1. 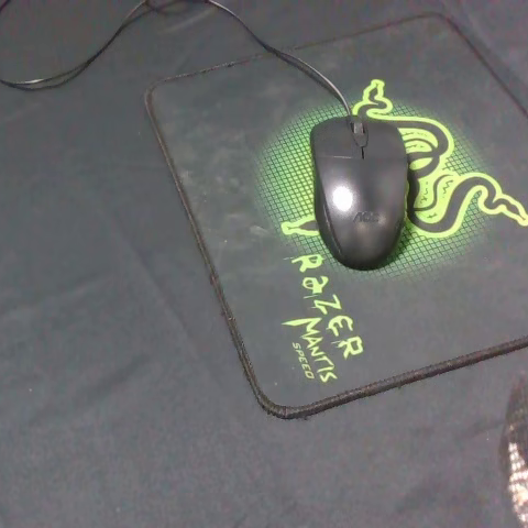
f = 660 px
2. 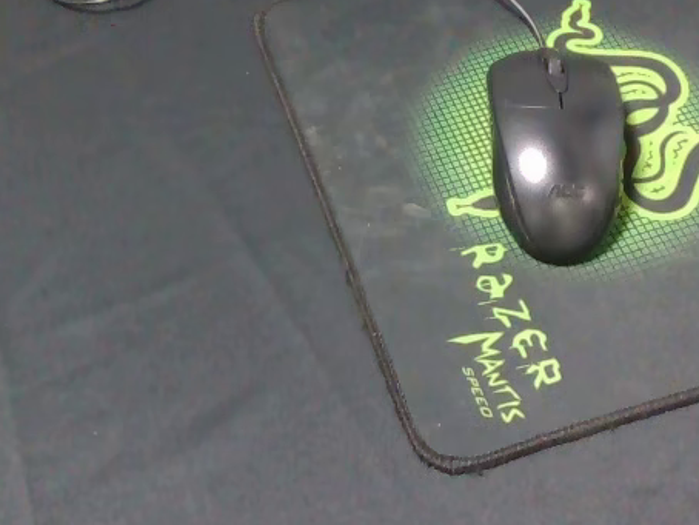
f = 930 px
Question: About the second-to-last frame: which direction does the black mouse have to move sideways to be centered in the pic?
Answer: left

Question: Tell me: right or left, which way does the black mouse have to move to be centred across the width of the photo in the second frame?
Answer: left

